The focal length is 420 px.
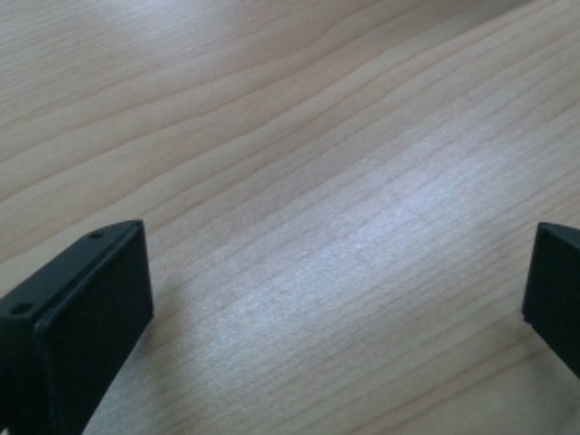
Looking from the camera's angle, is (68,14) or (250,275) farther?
(68,14)

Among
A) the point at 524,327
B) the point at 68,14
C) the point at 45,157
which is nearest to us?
the point at 524,327

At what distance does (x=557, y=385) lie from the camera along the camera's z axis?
0.096m

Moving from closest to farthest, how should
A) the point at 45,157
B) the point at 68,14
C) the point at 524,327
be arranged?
1. the point at 524,327
2. the point at 45,157
3. the point at 68,14

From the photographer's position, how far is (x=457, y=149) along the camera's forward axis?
0.417 ft

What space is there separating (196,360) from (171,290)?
0.020 m

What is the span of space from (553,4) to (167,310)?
176 millimetres

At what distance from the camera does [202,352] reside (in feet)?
0.340

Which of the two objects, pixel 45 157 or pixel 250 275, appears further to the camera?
pixel 45 157

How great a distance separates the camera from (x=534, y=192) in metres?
0.119

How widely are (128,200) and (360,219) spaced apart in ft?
0.221

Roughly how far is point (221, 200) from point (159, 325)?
1.51 inches

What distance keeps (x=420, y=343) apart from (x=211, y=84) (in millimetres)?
104

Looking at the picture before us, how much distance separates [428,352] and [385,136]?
0.065 metres

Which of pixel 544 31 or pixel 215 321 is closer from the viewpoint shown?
pixel 215 321

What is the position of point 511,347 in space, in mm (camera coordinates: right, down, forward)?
(54, 31, 100)

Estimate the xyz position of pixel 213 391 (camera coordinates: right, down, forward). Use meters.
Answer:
(-0.018, 0.041, 0.100)

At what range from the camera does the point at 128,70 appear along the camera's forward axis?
5.79 inches

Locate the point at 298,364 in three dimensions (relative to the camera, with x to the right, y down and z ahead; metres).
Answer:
(0.002, 0.035, 0.101)

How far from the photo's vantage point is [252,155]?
0.424 feet

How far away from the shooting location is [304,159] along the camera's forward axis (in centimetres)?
12.8

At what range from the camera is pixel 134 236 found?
0.274 ft

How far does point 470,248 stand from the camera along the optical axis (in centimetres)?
11.2
